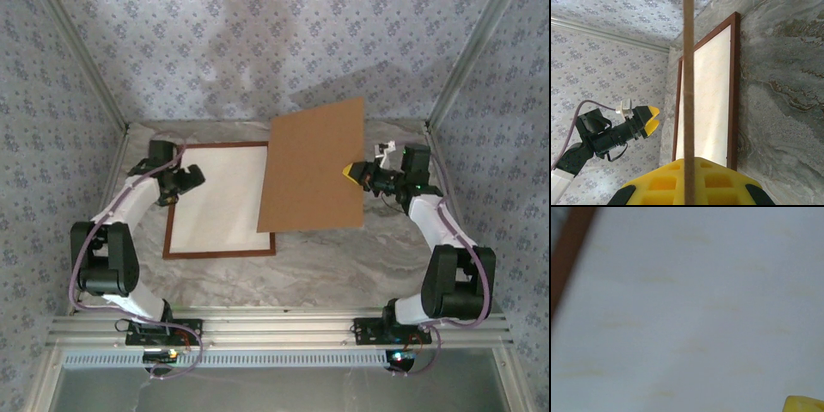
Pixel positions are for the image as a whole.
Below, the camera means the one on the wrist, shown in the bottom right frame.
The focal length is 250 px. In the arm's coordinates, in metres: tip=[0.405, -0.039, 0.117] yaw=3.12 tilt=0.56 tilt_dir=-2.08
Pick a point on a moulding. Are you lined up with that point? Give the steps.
Moulding: at (552, 291)
Going straight down, the gripper lands at: (623, 367)
Gap right in the picture ≈ -0.051 m
Gap up in the picture ≈ 0.056 m
Picture right, in the arm's axes = (cos(yaw), sin(yaw)) = (cos(3.12), sin(3.12)) = (-1.000, 0.022)
Picture up, in the arm's axes = (-sin(yaw), cos(yaw)) = (-0.022, -1.000)
Move = gap right × picture right + gap up × picture up = -0.051 × (-1.000, 0.022) + 0.056 × (-0.022, -1.000) = (0.050, -0.057) m
Target = tip + move = (0.405, -0.039) + (0.050, -0.057) = (0.455, -0.096) m
Distance to move = √(0.050² + (-0.057)²) = 0.076 m
Lined up (within 0.02 m)? 0.076 ≥ 0.02, so no
